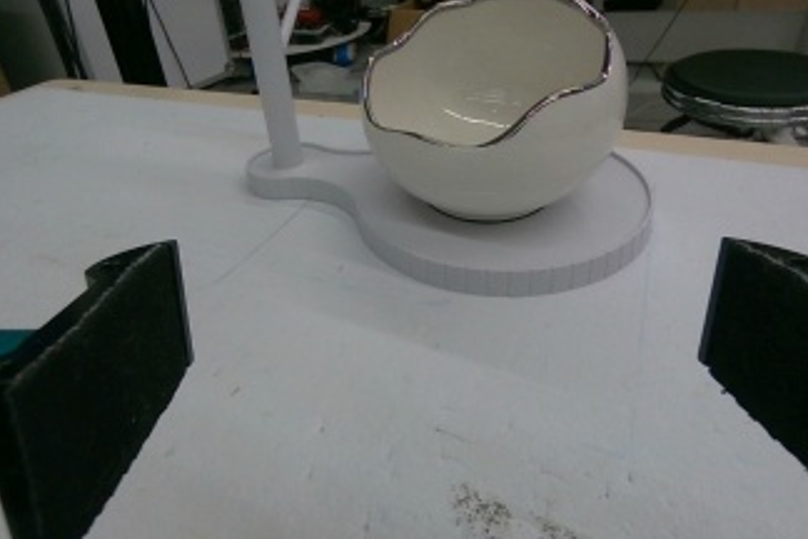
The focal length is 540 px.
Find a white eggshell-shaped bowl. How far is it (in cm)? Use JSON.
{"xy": [495, 116], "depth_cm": 31.4}
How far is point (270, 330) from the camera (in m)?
0.250
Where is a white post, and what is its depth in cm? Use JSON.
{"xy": [268, 53], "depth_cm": 32.2}
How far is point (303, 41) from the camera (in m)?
2.816
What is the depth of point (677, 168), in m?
0.346
